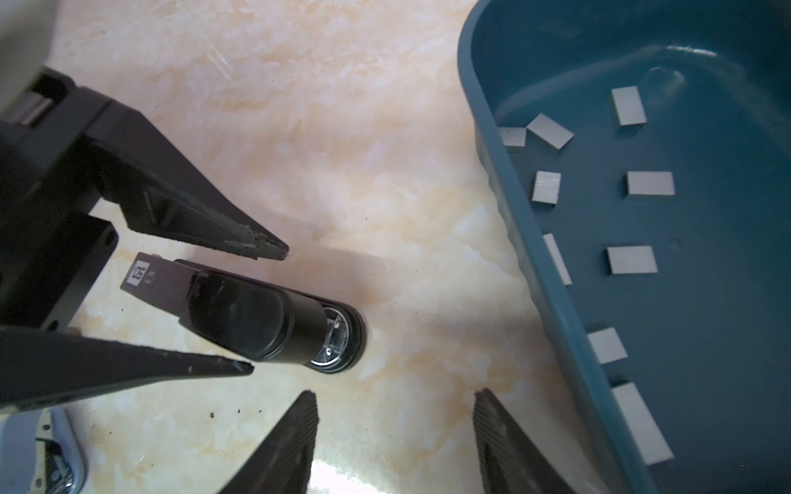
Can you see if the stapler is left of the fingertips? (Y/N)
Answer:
Y.
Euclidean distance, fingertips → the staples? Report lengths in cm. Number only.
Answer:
12.9
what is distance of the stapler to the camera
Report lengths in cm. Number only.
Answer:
10.8
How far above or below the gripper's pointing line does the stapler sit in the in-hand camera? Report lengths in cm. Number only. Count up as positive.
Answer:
+1.6
